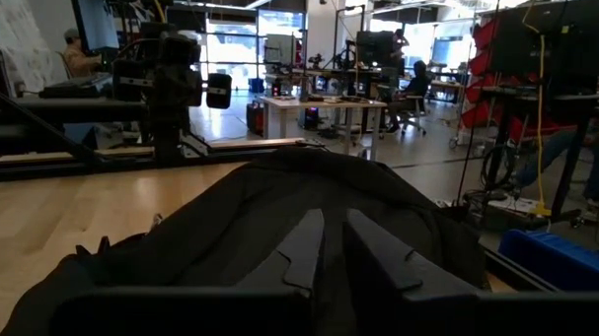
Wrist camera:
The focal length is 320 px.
- How far away does the spot at (x=378, y=20) sit from the point where this was shot, in feet? Roughly is fine. Format: JSON
- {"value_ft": 19}
- What's the camera's distance to the spot at (x=71, y=143), in feet? Roughly is fine. Format: JSON
- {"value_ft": 2}
- Camera distance of the spot at (x=418, y=80), in feet? Roughly is fine. Format: JSON
- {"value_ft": 17}
- Looking at this photo, what's the depth of the spot at (x=551, y=105), in feet? Roughly is fine. Format: JSON
- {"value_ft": 7}
- Measured from the camera, is the spot at (x=392, y=260) farther than the spot at (x=19, y=216)? Format: JSON
- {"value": false}
